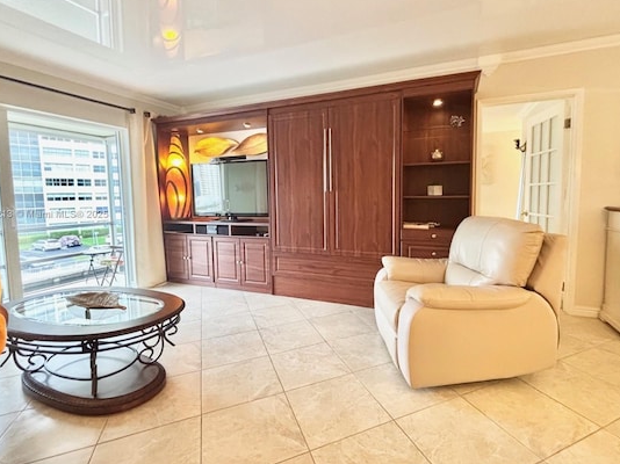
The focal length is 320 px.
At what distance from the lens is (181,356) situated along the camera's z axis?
2331 mm

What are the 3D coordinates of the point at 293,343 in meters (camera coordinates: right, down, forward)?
(-0.11, 0.83, 2.45)

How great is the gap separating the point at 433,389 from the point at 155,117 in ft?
13.5

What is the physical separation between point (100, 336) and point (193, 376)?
626 mm

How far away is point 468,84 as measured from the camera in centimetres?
255

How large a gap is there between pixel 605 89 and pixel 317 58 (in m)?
2.44

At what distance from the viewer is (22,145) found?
10.3 feet

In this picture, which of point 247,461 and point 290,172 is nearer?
point 247,461

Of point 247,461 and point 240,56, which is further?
point 240,56

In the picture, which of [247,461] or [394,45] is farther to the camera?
[394,45]

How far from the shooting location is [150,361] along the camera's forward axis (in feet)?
7.11

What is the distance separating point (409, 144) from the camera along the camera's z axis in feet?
10.3

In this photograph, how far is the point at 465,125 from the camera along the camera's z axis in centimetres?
294

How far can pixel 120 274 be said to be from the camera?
4.02 metres

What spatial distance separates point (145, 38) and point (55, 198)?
198 cm

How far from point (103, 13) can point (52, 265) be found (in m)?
2.56

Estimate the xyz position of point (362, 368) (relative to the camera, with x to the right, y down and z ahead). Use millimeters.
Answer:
(348, 867, 2071)

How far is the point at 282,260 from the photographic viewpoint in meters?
3.55

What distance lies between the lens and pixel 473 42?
246 centimetres

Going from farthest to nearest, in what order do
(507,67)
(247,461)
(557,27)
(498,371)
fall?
1. (507,67)
2. (557,27)
3. (498,371)
4. (247,461)

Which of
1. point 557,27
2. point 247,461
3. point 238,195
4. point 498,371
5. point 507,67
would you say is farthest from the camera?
point 238,195

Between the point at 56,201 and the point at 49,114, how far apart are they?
0.86 m

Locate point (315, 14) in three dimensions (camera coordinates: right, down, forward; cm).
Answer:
(4, -150, 210)
